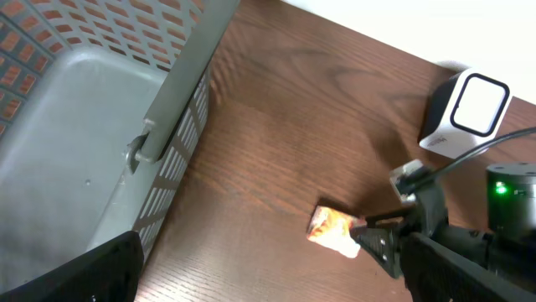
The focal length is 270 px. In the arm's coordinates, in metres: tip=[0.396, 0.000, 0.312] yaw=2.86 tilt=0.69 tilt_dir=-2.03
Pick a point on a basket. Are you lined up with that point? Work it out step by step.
Basket: at (105, 59)
Spot straight below the gripper: (238, 221)
Error right in the picture ~ -0.210 m
Error up in the picture ~ 0.236 m
Picture right, in the arm's axes = (cos(yaw), sin(yaw)) = (cos(2.86), sin(2.86)) = (-0.961, 0.278)
Picture up, in the arm's axes = (-sin(yaw), cos(yaw)) = (-0.278, -0.961)
Move = error right * picture right + error up * picture up = -0.210 * (-0.961, 0.278) + 0.236 * (-0.278, -0.961) = (0.136, -0.285) m
New position = tip + move = (0.396, 0.000) + (0.136, -0.285) = (0.532, -0.285) m
Length of the move = sqrt(0.136**2 + (-0.285)**2) = 0.316 m
Lined up (within 0.02 m)? 0.316 >= 0.02, so no
